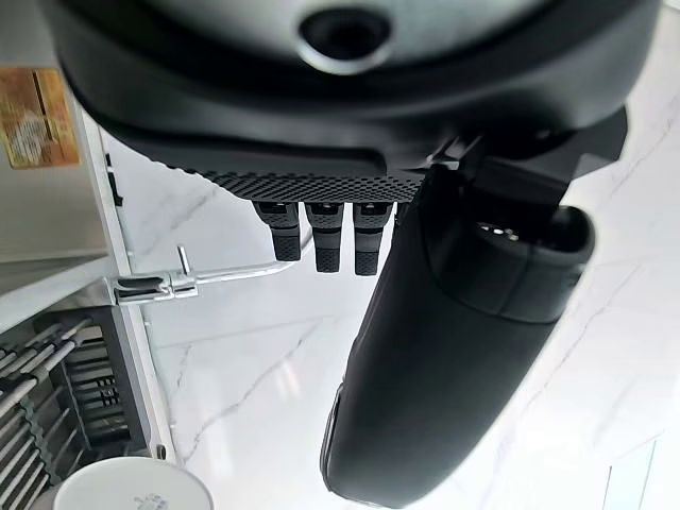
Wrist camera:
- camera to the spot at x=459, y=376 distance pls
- 78 millimeters
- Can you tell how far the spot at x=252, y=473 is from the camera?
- 697 millimeters
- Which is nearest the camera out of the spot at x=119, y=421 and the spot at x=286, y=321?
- the spot at x=119, y=421
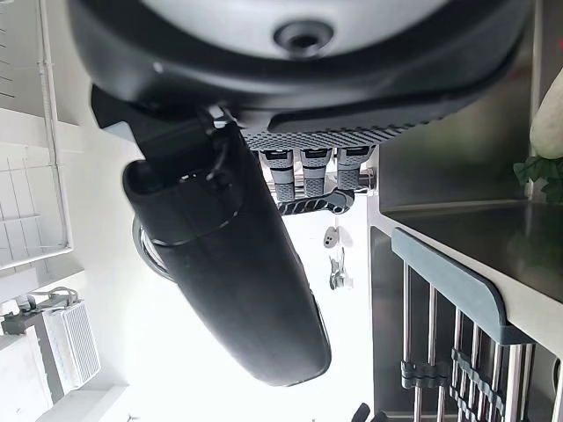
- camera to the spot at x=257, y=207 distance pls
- 64 millimeters
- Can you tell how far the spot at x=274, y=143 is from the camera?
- 81 millimeters
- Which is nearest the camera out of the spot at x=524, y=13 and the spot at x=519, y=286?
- the spot at x=524, y=13
